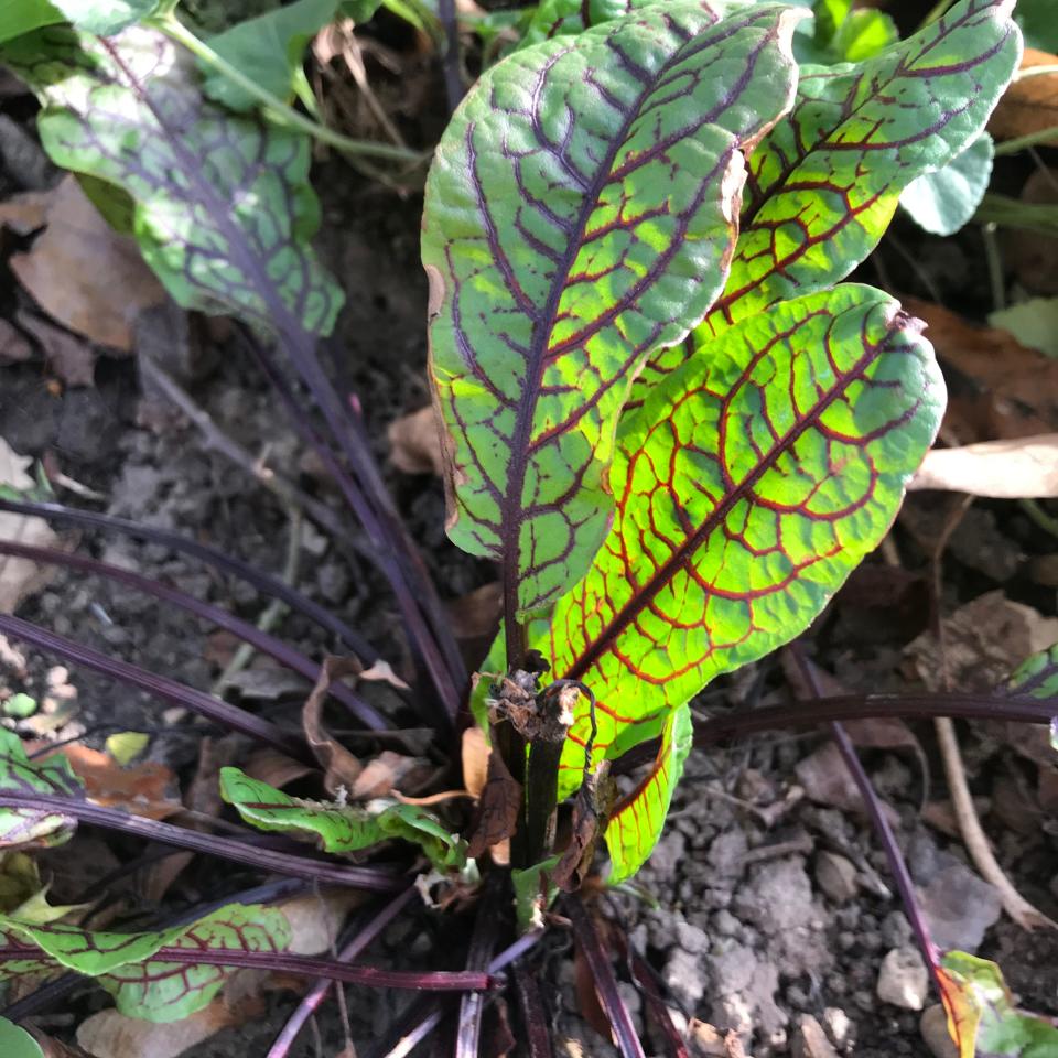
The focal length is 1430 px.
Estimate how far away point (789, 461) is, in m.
0.264
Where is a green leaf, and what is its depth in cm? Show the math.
Location: (743, 505)
Edges: (562, 787), (893, 302)
Apparent span = sqrt((893 - 562)^2 + (787 - 302)^2) = 587 px
True span: about 11.2 cm
Distance = focal length * true span / apparent span = 1430 * 11.2 / 587 = 27.3 cm
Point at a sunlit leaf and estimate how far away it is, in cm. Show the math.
Location: (582, 258)
Edges: (476, 553), (679, 2)
Apparent span = sqrt((679 - 476)^2 + (553 - 2)^2) = 587 px
True span: about 10.5 cm
Distance = focal length * true span / apparent span = 1430 * 10.5 / 587 = 25.6 cm
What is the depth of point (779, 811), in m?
0.352
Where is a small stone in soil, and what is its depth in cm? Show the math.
Location: (904, 979)
Edges: (900, 948), (907, 1010)
Apparent span = sqrt((907 - 900)^2 + (1010 - 948)^2) = 62 px
True span: about 1.4 cm
Distance = focal length * true span / apparent span = 1430 * 1.4 / 62 = 32.3 cm
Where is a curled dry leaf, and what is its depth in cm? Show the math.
Location: (86, 271)
Edges: (46, 207), (130, 351)
Apparent span = sqrt((130 - 46)^2 + (351 - 207)^2) = 167 px
True span: about 4.6 cm
Distance = focal length * true span / apparent span = 1430 * 4.6 / 167 = 39.4 cm
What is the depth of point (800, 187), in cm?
28.9
